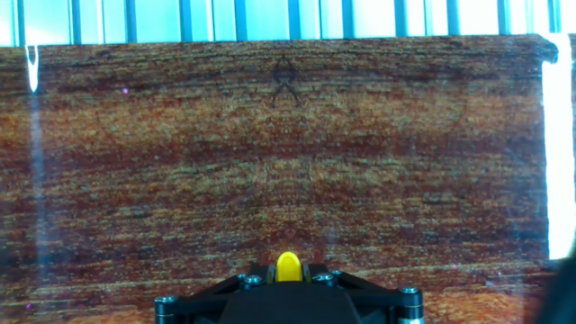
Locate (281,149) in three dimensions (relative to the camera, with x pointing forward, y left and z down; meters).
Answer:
(0.295, 0.008, -0.013)

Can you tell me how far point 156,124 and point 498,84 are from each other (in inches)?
9.94

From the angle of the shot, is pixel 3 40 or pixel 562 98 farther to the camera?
pixel 562 98

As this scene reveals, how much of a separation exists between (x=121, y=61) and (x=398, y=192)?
22.0 cm

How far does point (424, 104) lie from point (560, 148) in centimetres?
10.9

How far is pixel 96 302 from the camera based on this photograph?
0.950 feet

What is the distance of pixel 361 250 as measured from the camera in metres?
0.30

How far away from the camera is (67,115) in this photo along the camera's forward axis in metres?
0.29

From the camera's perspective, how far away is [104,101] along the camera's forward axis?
0.29 meters

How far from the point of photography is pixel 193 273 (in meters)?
0.29

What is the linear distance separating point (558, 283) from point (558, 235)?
1.42 inches

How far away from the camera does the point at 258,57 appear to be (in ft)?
0.96

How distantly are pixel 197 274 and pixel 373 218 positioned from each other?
0.439 feet

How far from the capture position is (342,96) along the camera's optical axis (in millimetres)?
298

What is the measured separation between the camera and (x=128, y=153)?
290 millimetres

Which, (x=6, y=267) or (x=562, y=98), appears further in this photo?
(x=562, y=98)

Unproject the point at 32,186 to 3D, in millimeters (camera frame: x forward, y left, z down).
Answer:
(286, 182, 13)

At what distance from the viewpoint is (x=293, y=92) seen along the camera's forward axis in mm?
296

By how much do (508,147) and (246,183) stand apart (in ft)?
0.64

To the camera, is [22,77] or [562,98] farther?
[562,98]

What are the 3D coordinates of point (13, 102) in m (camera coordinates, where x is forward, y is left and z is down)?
(0.285, 0.196, -0.046)
